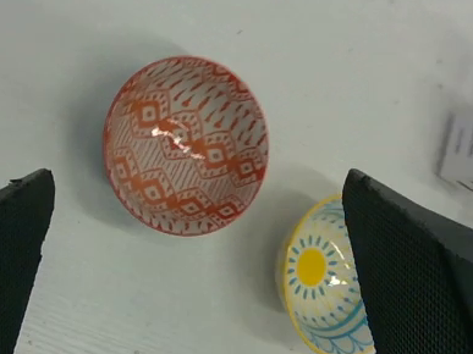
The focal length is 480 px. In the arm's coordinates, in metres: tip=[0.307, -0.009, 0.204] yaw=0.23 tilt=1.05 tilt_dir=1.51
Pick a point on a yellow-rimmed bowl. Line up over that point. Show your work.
Yellow-rimmed bowl: pixel (318, 288)
Spot straight below the gripper: (71, 197)
Error right in the image ≈ 0.205 m
Error up in the image ≈ -0.078 m
Image right, in the arm's axes = (cos(yaw), sin(yaw)) = (cos(0.23), sin(0.23)) = (0.974, 0.228)
Image up, in the arm's axes = (-sin(yaw), cos(yaw)) = (-0.228, 0.974)
Move = error right * image right + error up * image up = 0.205 * (0.974, 0.228) + (-0.078) * (-0.228, 0.974) = (0.217, -0.029) m
Target = tip + move = (0.307, -0.009) + (0.217, -0.029) = (0.524, -0.038) m
Distance to move = sqrt(0.217^2 + (-0.029)^2) = 0.219 m
Lined up to begin with (within 0.02 m)? 0.219 >= 0.02, so no
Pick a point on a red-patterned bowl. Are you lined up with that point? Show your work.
Red-patterned bowl: pixel (185, 136)
Spot straight below the gripper: (71, 197)
Error right in the image ≈ 0.078 m
Error up in the image ≈ 0.045 m
Image right, in the arm's axes = (cos(yaw), sin(yaw)) = (cos(0.23), sin(0.23)) = (0.974, 0.228)
Image up, in the arm's axes = (-sin(yaw), cos(yaw)) = (-0.228, 0.974)
Move = error right * image right + error up * image up = 0.078 * (0.974, 0.228) + 0.045 * (-0.228, 0.974) = (0.066, 0.062) m
Target = tip + move = (0.307, -0.009) + (0.066, 0.062) = (0.373, 0.053) m
Distance to move = sqrt(0.066^2 + 0.062^2) = 0.091 m
Lined up (within 0.02 m)? 0.091 >= 0.02, so no
